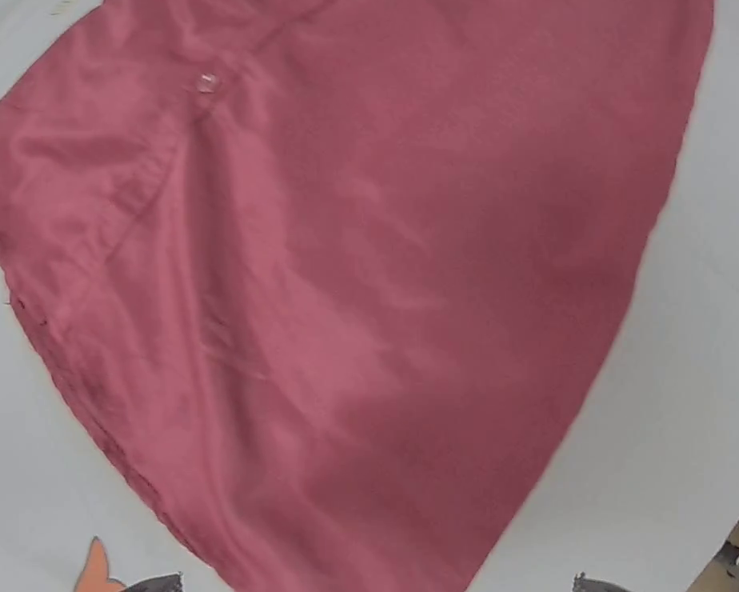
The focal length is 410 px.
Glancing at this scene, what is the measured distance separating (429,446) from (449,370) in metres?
0.027

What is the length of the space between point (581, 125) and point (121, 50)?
297 millimetres

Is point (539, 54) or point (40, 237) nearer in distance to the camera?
point (539, 54)

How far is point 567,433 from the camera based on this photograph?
5.05 inches

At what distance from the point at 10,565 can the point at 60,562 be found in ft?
0.197

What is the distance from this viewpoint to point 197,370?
16.3 centimetres

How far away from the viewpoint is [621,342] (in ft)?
0.440

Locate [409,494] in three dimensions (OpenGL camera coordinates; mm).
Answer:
(14, -67, -130)

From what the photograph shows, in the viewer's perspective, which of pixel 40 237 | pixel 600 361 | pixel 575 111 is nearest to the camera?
pixel 600 361

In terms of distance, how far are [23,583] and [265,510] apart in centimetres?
18.9

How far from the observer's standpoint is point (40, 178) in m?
0.243

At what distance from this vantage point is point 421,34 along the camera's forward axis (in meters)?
0.196

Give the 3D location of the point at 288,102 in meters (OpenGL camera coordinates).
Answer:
(-0.039, 0.095, -0.197)

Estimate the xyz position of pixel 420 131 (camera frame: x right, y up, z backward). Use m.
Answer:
(0.021, 0.071, -0.177)

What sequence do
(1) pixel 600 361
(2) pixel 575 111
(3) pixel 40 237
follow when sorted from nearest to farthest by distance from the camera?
(1) pixel 600 361 < (2) pixel 575 111 < (3) pixel 40 237

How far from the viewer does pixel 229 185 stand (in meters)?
0.190

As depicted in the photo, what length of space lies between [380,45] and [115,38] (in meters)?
0.213

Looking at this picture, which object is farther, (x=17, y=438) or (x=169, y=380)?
(x=17, y=438)

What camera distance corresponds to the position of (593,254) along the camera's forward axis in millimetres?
141

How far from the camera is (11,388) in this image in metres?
0.202

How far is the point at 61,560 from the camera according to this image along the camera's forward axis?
0.158 metres

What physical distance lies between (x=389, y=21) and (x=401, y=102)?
60mm

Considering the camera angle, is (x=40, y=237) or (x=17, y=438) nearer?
(x=17, y=438)
